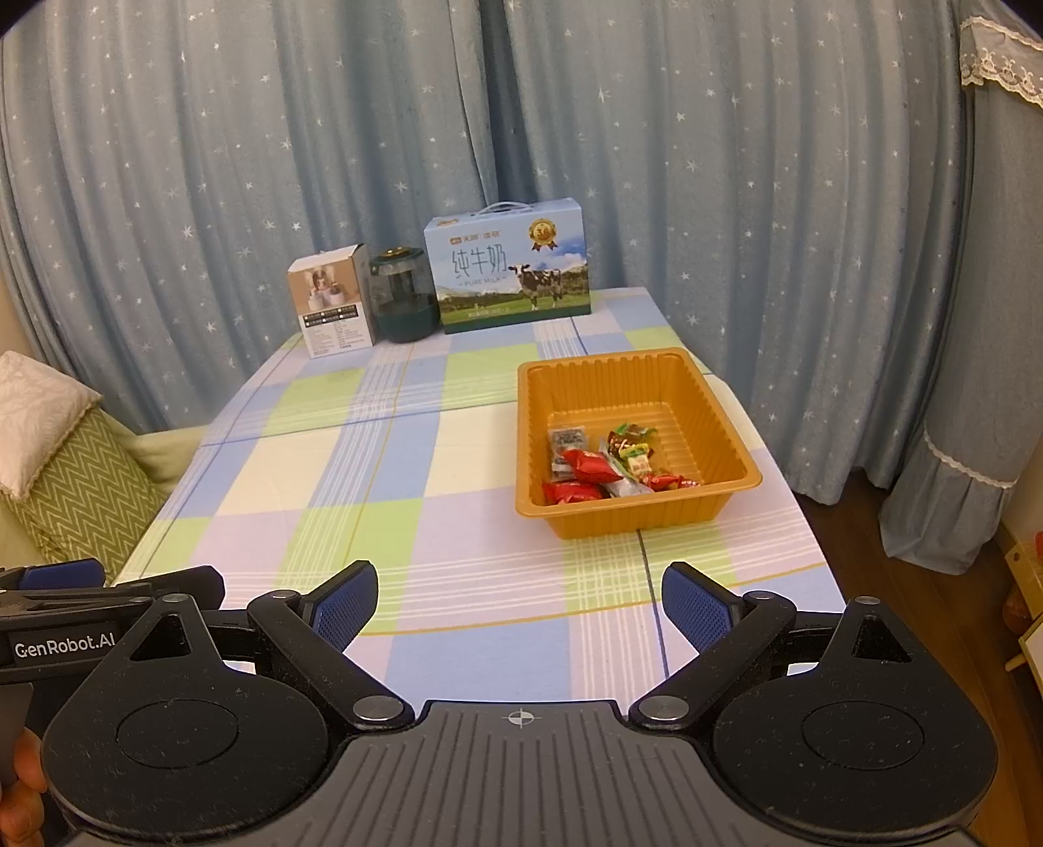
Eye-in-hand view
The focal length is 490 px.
Q1. Does the orange plastic tray at (660,389) have a width below 10cm?
A1. No

Q2. camera frame: the location of the orange plastic tray at (660,389) relative to the blue milk box at (505,262), as left/right, up/down, forward/back distances? A rough figure will do.
A2. Right by 21cm / down by 25cm / back by 20cm

